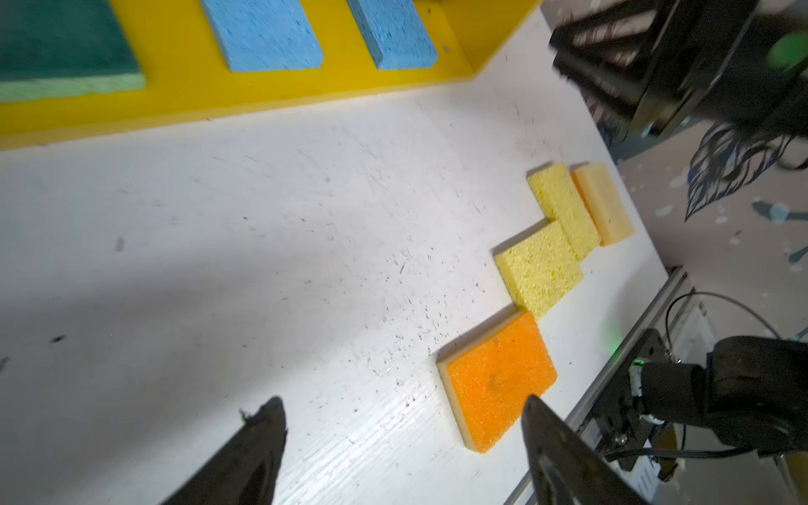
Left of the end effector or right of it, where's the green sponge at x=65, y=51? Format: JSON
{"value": "left"}
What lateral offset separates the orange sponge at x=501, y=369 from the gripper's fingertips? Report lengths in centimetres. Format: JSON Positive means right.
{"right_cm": 9.0}
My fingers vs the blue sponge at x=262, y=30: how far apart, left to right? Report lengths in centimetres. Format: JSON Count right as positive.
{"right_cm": -10.5}
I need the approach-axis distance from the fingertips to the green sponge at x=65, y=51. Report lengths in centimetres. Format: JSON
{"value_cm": 12.3}
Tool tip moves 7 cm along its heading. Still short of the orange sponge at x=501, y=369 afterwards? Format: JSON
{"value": true}
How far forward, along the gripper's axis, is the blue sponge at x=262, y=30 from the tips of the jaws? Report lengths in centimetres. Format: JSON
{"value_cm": 20.7}
